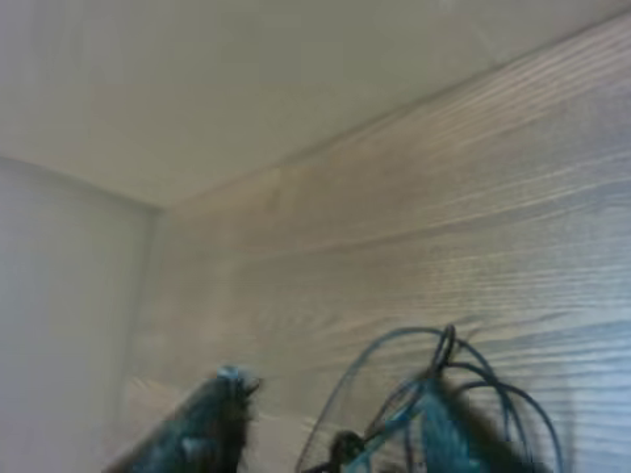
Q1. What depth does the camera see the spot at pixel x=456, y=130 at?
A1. Roughly 45.3 centimetres from the viewpoint.

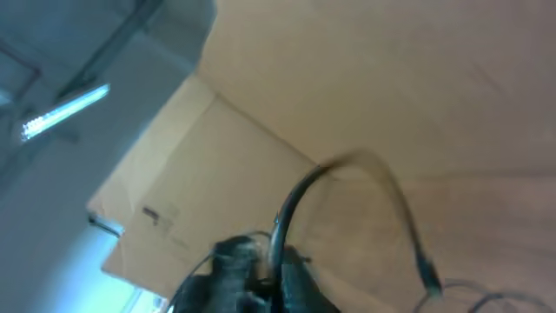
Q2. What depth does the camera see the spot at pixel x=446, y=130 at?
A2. Roughly 61.3 centimetres from the viewpoint.

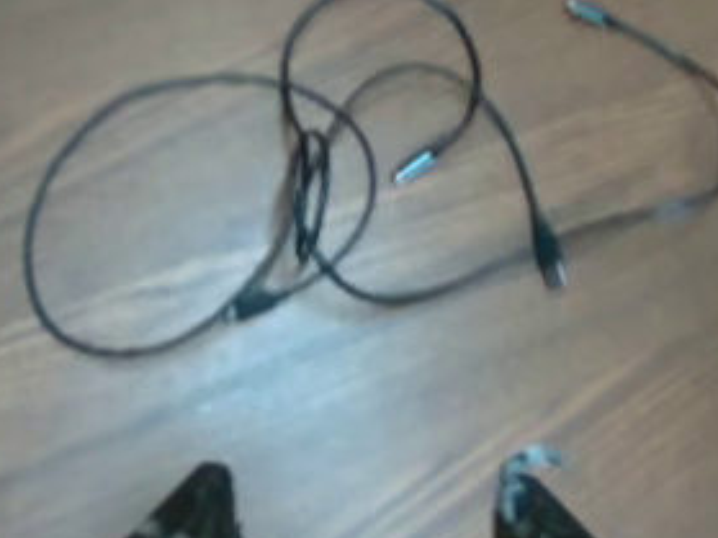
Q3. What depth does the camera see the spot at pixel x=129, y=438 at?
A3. Roughly 47.1 centimetres from the viewpoint.

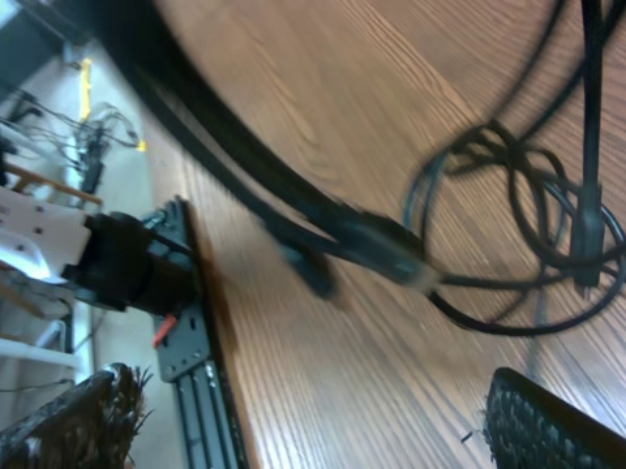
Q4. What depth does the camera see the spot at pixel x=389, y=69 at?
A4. Roughly 52.7 centimetres from the viewpoint.

